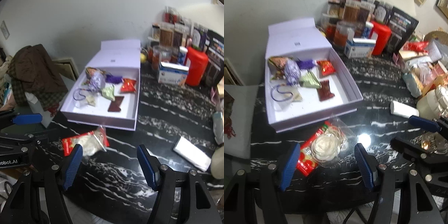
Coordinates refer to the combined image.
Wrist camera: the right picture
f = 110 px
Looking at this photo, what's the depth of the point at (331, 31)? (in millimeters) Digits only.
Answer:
413
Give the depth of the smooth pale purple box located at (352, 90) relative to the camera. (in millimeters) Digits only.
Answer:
299
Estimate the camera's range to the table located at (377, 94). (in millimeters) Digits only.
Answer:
358
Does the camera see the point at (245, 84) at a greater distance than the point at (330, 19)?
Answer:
Yes.
